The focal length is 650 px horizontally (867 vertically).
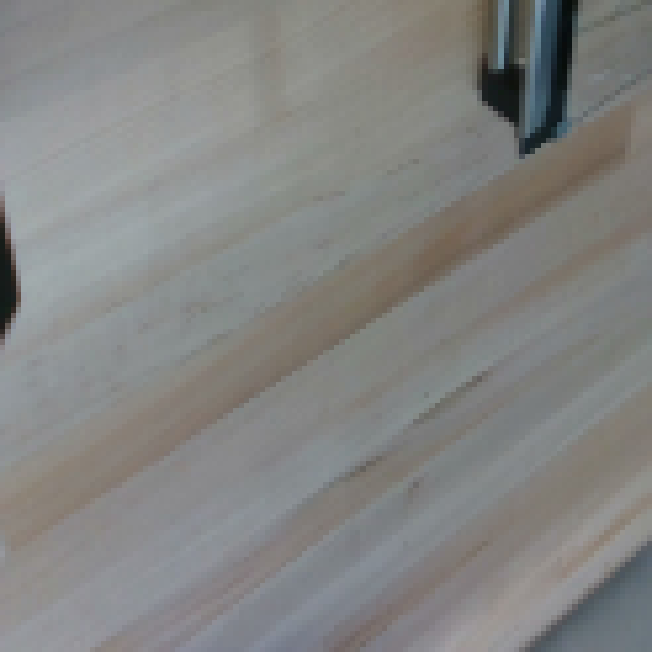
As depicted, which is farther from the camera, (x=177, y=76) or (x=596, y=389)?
(x=596, y=389)

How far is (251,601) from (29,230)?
229mm

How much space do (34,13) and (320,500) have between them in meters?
0.260

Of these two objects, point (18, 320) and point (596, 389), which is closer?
point (18, 320)

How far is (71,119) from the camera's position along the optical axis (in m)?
0.258

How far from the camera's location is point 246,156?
29.8cm

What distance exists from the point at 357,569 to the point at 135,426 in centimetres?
19.7

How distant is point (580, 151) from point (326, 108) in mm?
181

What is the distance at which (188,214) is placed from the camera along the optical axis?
0.969ft

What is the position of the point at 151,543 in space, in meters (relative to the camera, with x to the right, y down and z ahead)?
(-0.095, 0.088, 0.358)

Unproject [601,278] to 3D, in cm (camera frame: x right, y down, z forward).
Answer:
(19.4, -2.5, 46.2)

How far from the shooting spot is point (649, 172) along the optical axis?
0.442m

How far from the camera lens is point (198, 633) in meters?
0.402

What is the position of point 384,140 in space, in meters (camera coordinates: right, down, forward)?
(0.030, -0.070, 0.331)

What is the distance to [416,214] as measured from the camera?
1.177 feet

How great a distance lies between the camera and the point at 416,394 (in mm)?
416

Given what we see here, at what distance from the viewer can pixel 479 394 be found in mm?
447

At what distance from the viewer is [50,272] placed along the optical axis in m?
0.276

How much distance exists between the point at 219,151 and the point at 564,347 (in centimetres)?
29.3

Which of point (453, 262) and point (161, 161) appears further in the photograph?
point (453, 262)

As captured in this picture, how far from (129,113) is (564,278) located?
30.0 centimetres
